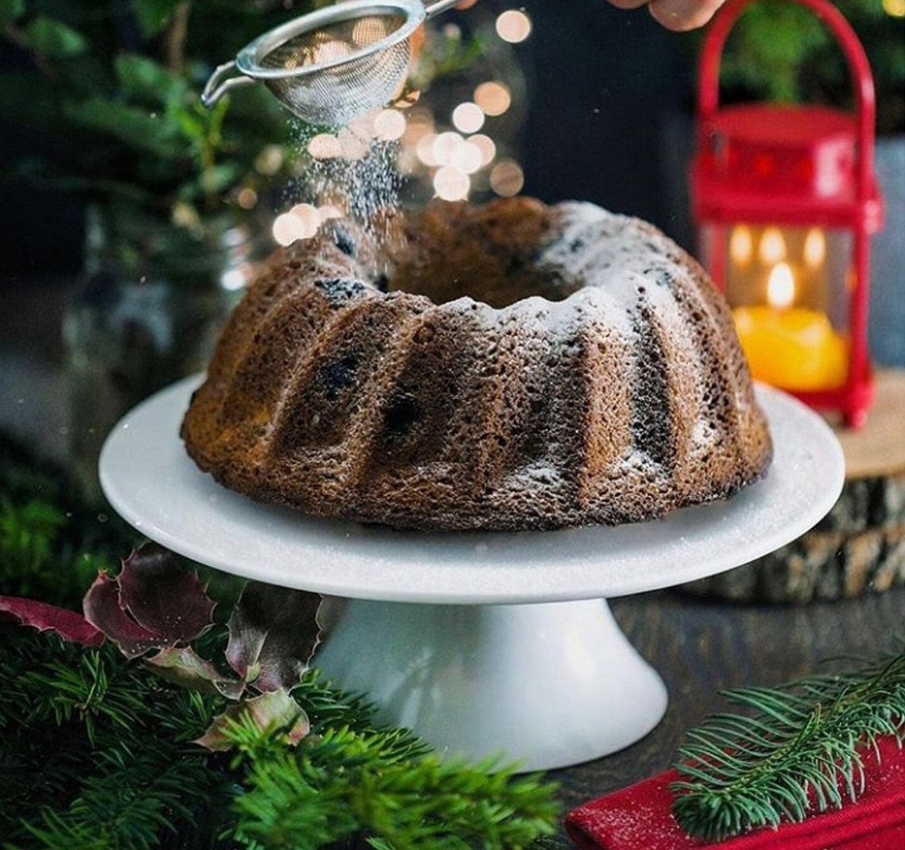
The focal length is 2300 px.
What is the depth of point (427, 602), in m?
0.900
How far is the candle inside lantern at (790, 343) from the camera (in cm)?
112.1
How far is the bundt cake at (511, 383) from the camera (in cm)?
87.0
